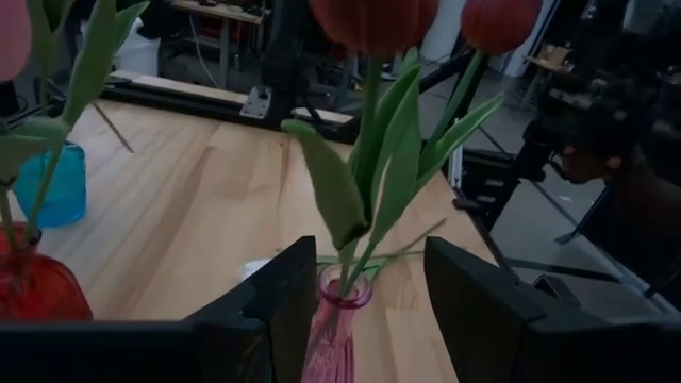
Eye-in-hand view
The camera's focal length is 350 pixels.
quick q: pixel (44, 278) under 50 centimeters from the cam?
yes
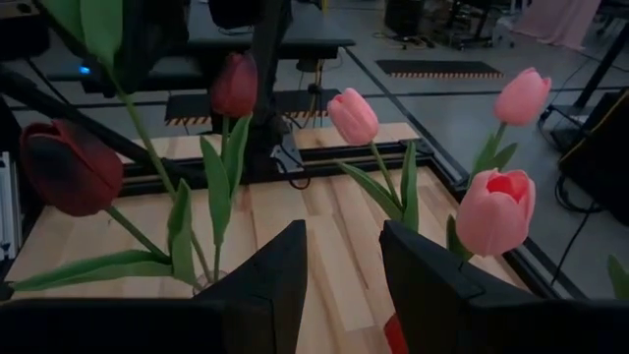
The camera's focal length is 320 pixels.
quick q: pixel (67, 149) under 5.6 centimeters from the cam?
no
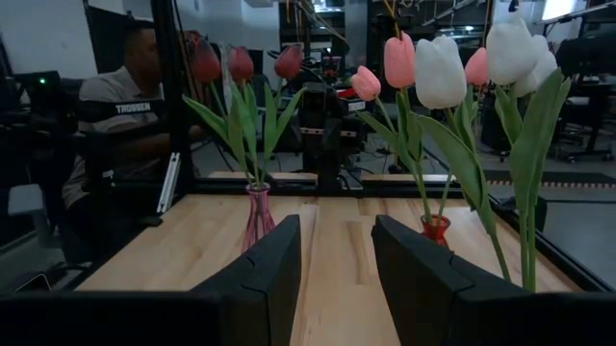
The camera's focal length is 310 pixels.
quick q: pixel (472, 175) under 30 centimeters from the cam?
yes
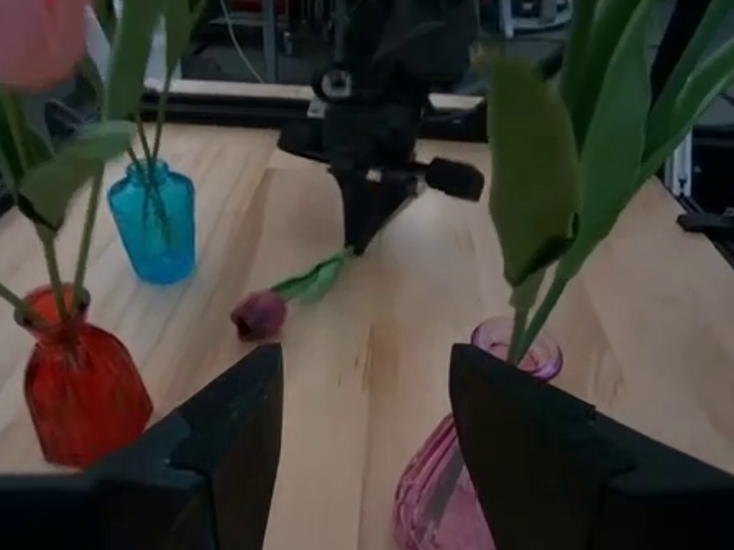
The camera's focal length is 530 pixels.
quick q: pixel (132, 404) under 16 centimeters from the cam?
no
